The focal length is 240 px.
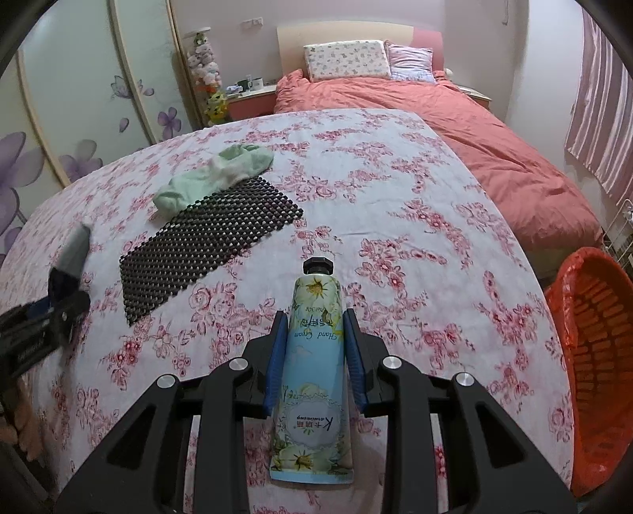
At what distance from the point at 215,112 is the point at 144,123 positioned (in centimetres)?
75.2

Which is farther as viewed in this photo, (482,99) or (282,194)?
(482,99)

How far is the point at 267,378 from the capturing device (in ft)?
0.228

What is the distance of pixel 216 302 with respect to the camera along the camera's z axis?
0.472 ft

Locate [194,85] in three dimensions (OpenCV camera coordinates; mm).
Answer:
(-1066, -1506, 1547)

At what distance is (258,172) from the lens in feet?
0.746

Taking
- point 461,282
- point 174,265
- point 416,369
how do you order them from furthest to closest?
point 174,265, point 461,282, point 416,369

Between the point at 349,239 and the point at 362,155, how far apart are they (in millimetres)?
121

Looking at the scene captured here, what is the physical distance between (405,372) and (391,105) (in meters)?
1.394

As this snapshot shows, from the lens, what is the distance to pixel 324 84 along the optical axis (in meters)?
1.405

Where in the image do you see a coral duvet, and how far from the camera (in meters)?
[495,131], 0.905 meters

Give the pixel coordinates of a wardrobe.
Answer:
[79, 99]

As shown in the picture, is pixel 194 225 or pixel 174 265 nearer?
pixel 174 265

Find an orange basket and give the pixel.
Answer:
(594, 348)

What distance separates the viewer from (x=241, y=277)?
154mm

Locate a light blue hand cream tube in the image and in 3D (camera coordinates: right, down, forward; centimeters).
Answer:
(313, 380), at (-0.1, 4.8, 8.8)

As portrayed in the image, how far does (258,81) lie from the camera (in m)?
1.623

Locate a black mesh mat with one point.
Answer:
(210, 237)

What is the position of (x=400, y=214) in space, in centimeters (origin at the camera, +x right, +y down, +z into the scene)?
(6.5, -3.4, 17.9)

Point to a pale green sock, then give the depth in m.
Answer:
[214, 178], 0.217 m

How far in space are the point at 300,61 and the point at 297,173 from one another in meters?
2.012

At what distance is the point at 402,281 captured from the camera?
0.143 m

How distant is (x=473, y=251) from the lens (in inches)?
5.97
